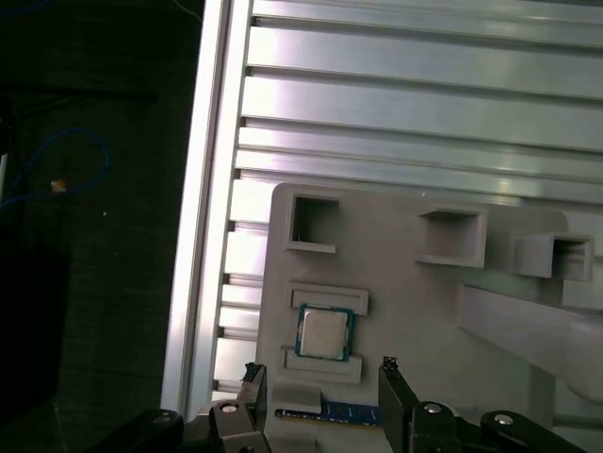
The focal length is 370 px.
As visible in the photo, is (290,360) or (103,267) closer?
(290,360)

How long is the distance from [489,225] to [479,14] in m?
0.163

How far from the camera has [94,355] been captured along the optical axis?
3.726 ft

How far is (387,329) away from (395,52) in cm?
20.9

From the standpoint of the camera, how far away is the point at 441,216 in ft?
0.850

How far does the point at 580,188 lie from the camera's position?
0.912ft

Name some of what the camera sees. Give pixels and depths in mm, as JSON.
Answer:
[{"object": "cpu", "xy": [325, 332], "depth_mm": 256}, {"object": "memory stick", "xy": [350, 413], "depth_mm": 254}]

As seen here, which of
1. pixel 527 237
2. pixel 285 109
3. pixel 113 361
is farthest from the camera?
pixel 113 361

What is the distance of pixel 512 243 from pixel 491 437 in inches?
7.97

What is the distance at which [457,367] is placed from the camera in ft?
0.879

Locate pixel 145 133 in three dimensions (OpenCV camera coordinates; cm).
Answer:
(-49.3, -30.7, 116.8)

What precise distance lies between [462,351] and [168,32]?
128.0 centimetres

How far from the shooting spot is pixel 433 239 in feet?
0.889

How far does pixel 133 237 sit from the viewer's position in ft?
3.781

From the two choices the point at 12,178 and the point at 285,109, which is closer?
the point at 285,109

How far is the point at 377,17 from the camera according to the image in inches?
11.23

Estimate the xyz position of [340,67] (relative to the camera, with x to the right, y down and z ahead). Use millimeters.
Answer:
(30, -125, 284)

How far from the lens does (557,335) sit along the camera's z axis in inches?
6.17
